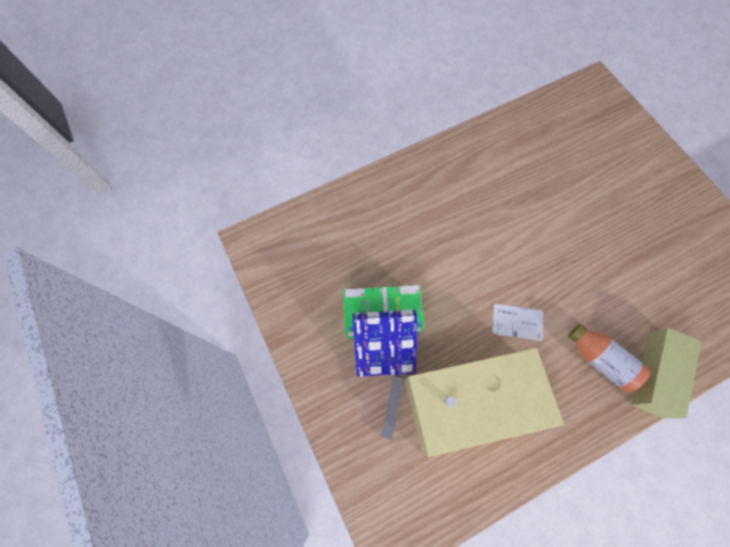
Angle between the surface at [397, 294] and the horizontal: 0 deg
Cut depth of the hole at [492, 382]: 0.4 centimetres
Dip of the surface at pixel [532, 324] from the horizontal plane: 0 deg
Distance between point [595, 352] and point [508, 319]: 14.2 centimetres
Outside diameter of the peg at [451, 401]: 1.3 centimetres
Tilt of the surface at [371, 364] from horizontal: 50 deg
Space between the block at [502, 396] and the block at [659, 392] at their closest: 14.9 centimetres
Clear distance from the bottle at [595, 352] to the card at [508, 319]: 3.8 centimetres
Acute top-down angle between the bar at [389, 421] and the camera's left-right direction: 78 deg
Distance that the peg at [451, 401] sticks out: 2.1 centimetres
